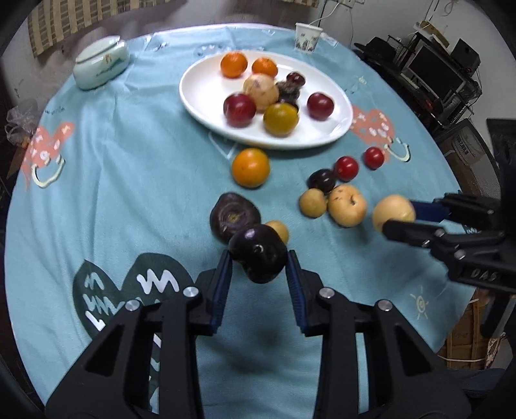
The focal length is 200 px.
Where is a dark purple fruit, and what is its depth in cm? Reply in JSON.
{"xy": [257, 248], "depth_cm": 10.8}
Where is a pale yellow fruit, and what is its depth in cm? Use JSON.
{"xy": [395, 207], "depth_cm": 13.0}
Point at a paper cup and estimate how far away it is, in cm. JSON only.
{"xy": [310, 41], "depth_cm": 36.4}
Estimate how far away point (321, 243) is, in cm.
19.1
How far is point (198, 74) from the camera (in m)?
0.248
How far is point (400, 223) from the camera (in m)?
0.120
